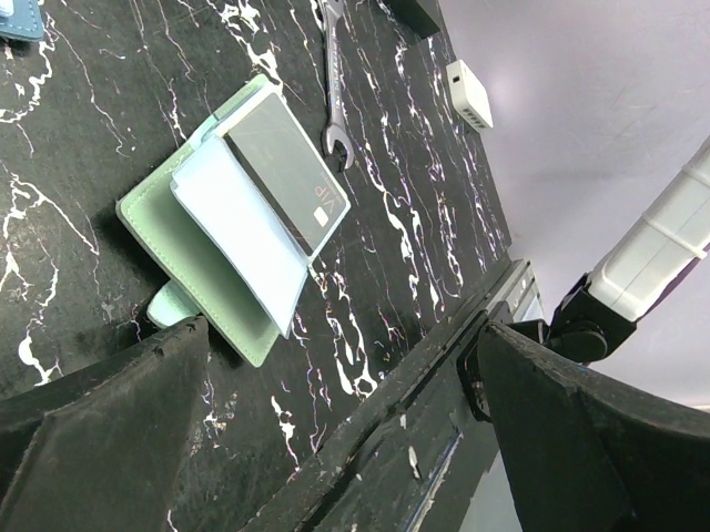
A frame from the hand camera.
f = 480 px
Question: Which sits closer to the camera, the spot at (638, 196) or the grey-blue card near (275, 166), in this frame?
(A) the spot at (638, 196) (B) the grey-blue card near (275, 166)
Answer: (B)

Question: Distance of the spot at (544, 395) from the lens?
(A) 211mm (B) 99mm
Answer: (B)

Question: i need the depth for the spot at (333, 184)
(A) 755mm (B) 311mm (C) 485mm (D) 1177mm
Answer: (B)

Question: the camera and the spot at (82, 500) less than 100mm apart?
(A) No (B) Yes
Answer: (B)

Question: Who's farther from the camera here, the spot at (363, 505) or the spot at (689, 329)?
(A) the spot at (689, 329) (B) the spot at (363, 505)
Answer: (A)

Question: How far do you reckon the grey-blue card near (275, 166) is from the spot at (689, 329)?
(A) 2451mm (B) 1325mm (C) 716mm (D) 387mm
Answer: (C)

